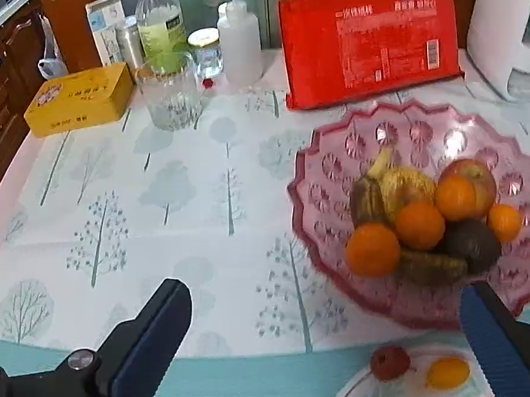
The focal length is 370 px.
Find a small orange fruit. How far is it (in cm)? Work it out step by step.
Location: (420, 226)
Edges: (395, 225), (445, 225)
Apparent size = 445 − 395 = 50 px
True size ≈ 4.5 cm
Depth = focal length × true size / apparent size = 370 × 4.5 / 50 = 33.3 cm
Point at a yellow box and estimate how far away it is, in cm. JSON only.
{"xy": [95, 97], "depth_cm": 46.9}
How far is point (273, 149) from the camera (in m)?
0.464
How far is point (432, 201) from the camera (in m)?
0.345
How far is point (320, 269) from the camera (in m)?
0.281
